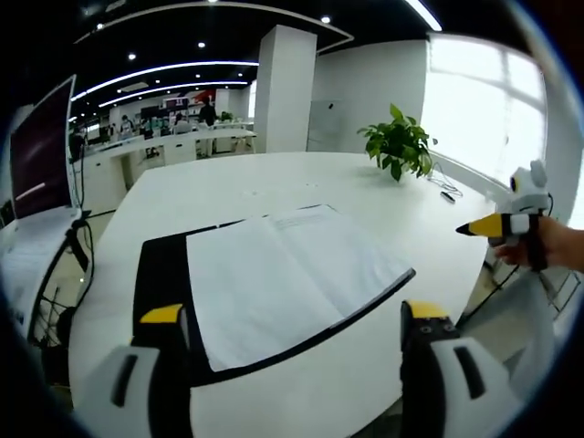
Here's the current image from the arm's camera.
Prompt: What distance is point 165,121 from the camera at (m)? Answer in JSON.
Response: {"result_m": 3.723}

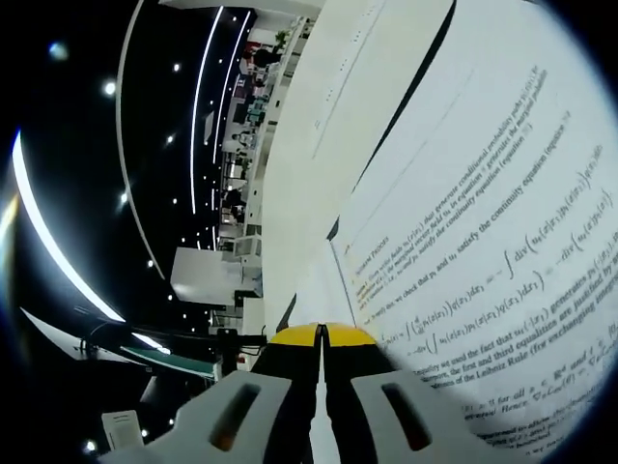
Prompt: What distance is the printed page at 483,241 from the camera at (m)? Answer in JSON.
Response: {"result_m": 0.045}

